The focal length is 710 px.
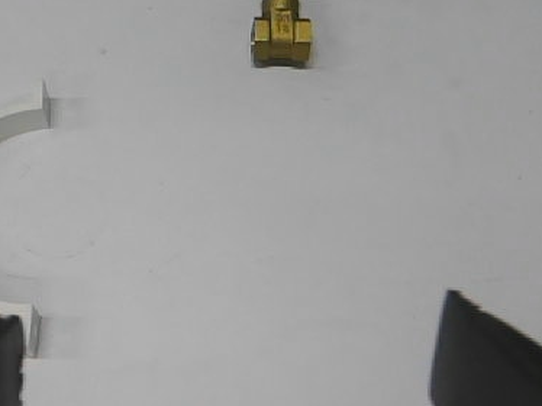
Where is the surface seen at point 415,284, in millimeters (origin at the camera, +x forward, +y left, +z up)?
(378, -75, -43)

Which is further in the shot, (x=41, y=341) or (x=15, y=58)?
(x=15, y=58)

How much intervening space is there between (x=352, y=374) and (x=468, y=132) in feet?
0.526

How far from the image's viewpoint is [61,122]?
1.313 feet

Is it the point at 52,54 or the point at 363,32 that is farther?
the point at 363,32

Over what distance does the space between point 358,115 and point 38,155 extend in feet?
0.608

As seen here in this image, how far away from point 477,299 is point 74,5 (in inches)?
11.50

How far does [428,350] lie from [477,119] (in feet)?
0.472

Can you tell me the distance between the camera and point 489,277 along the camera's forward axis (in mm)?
383

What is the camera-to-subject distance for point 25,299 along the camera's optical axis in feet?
1.164

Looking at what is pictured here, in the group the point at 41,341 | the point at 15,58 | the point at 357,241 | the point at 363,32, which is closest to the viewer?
the point at 41,341

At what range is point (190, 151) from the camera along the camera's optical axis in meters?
0.400

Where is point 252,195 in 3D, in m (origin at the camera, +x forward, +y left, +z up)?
(0.392, 0.010, 0.004)

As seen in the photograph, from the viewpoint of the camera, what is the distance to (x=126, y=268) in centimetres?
36.7

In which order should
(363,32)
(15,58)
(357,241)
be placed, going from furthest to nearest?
(363,32), (15,58), (357,241)

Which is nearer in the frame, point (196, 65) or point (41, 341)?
point (41, 341)

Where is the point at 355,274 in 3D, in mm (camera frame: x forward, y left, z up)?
(378, -44, -38)

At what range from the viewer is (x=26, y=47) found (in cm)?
41.8

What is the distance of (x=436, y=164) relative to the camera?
0.411 metres

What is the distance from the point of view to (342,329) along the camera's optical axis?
14.36 inches

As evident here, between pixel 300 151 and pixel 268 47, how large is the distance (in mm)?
66

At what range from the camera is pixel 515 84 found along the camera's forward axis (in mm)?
439

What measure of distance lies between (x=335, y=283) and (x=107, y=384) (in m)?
0.126
